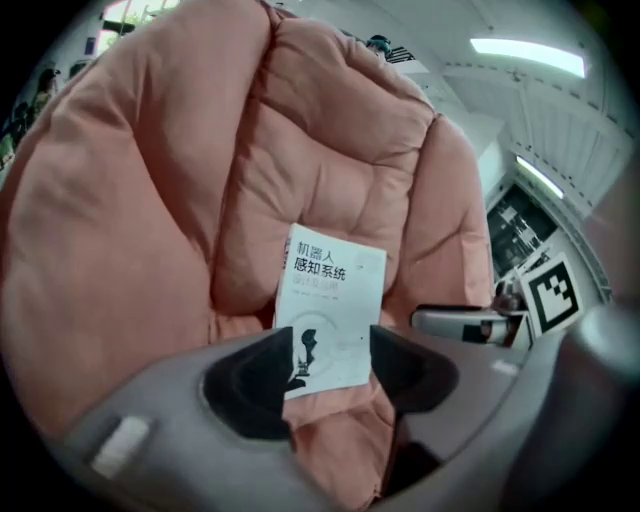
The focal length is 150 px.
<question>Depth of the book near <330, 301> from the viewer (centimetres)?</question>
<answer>23.4 centimetres.</answer>
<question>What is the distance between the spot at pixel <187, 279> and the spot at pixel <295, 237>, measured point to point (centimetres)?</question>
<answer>14.9 centimetres.</answer>
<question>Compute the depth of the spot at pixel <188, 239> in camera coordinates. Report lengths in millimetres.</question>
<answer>127 millimetres.</answer>
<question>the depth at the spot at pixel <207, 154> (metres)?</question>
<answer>0.109 metres.</answer>
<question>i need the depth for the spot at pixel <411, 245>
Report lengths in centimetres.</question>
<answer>29.7 centimetres.</answer>
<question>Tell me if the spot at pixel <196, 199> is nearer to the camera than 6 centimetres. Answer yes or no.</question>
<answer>No.</answer>
